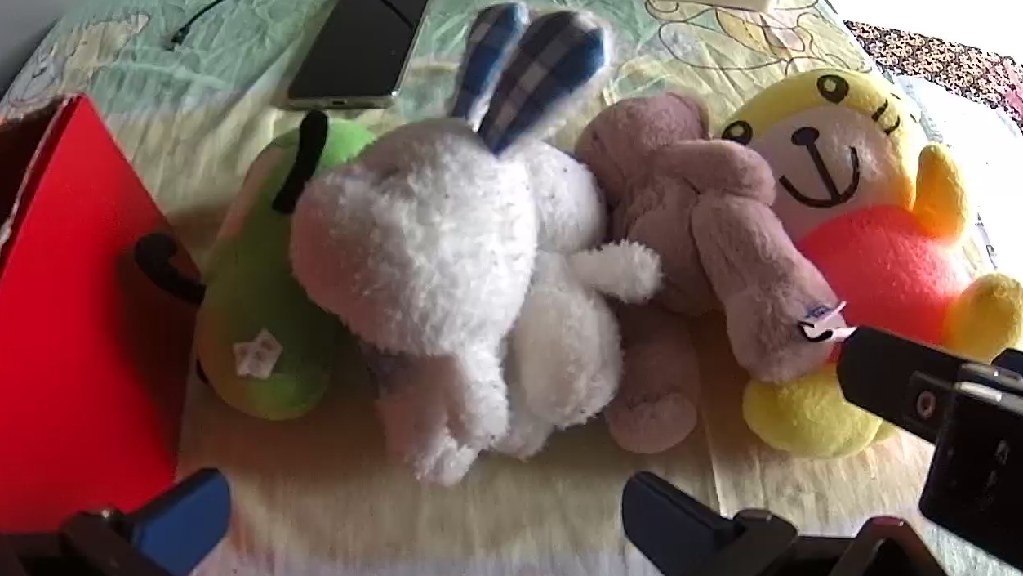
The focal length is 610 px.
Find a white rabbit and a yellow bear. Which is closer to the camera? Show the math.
White rabbit: pixel (463, 283), depth ≈ 16.0 cm
Yellow bear: pixel (862, 210), depth ≈ 19.0 cm
Compare the depths: 16.0 < 19.0
Closer: white rabbit
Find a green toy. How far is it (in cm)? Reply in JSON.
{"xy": [271, 308], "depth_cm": 20.7}
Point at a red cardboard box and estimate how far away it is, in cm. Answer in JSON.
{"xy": [63, 308], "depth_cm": 18.0}
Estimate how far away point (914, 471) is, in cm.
20.2
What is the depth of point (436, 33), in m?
0.384
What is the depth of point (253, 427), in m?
0.255
